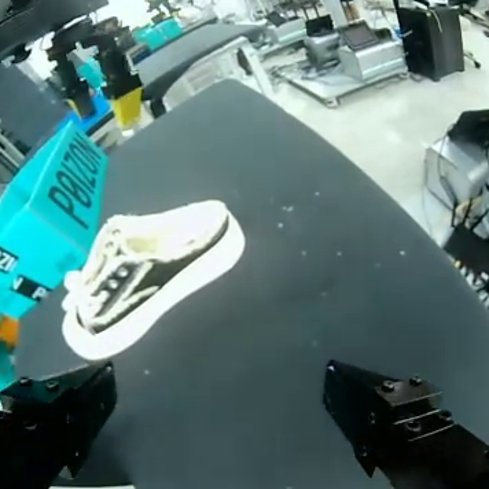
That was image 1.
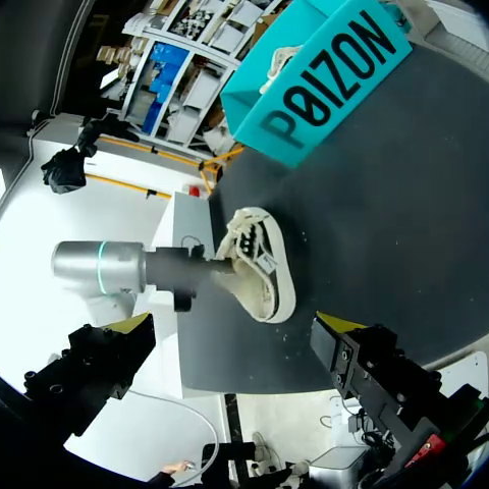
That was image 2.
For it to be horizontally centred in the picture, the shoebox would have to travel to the left.
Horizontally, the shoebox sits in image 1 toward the left.
